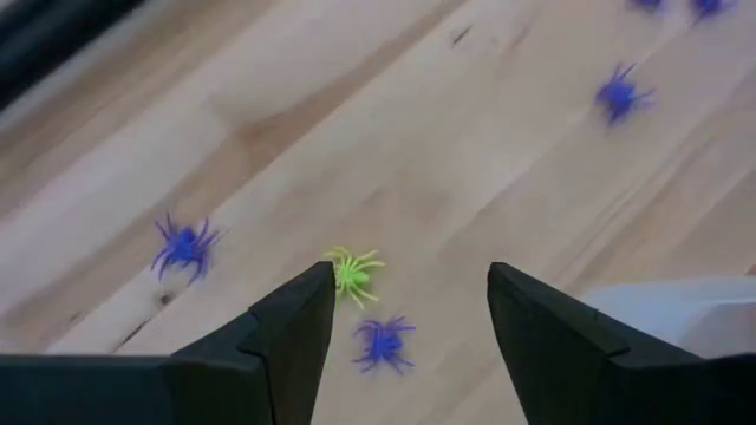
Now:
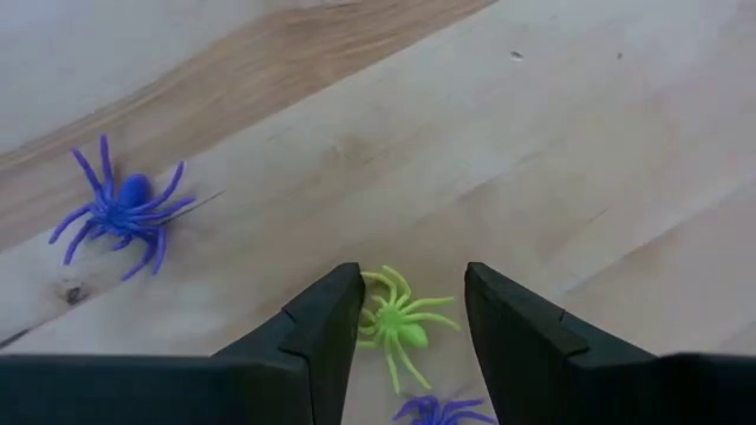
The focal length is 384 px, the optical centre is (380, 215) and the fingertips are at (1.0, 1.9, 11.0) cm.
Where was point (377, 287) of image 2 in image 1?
[333, 257]
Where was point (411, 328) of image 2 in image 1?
[359, 274]
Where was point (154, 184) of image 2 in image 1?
[195, 230]
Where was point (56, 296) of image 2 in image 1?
[156, 301]
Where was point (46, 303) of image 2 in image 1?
[152, 306]
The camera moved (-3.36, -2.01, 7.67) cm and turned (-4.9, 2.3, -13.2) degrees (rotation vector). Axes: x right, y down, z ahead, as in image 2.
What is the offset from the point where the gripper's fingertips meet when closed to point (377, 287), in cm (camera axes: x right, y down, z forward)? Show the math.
Match in image 1: (333, 257)
Lens distortion: small
Corrected for the turn = (333, 257) rotated by (4.9, -2.3, 13.2) degrees = (313, 211)
Disparity in y = 211 - 287 = -76 px
Pixels from centre = 211 - 215 = -4 px
Depth = (focal length * move down - pixels from centre * move ahead) / disparity = (384 * (-2.01) - (-4) * 7.67) / (-76) = (-771.84 - (-30.68)) / (-76) = -741.16 / (-76) = 9.8 cm
Right of the camera = (x - centre x) * depth / focal length = (377 - 380) * 9.8 / 384 = -0.1 cm
Down from the camera = (y - centre y) * depth / focal length = (287 - 215) * 9.8 / 384 = 1.8 cm
Offset = (right, down, depth) - fingertips = (-0.1, 1.8, 9.8) - (1.0, 1.9, 11.0) = (-1.1, -0.1, -1.2) cm
Between the fingers? yes
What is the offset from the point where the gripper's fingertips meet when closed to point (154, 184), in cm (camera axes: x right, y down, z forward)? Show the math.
Match in image 1: (195, 230)
Lens distortion: small
Corrected for the turn = (195, 230) rotated by (4.9, -2.3, 13.2) degrees = (180, 152)
Disparity in y = 152 - 184 = -32 px
Pixels from centre = 152 - 215 = -63 px
Depth = (focal length * move down - pixels from centre * move ahead) / disparity = (384 * (-2.01) - (-63) * 7.67) / (-32) = (-771.84 - (-483.21)) / (-32) = -288.63 / (-32) = 9.0 cm
Right of the camera = (x - centre x) * depth / focal length = (154 - 380) * 9.0 / 384 = -5.3 cm
Down from the camera = (y - centre y) * depth / focal length = (184 - 215) * 9.0 / 384 = -0.7 cm
Offset = (right, down, depth) - fingertips = (-5.3, -0.7, 9.0) - (1.0, 1.9, 11.0) = (-6.3, -2.6, -2.0) cm
Between the fingers? no
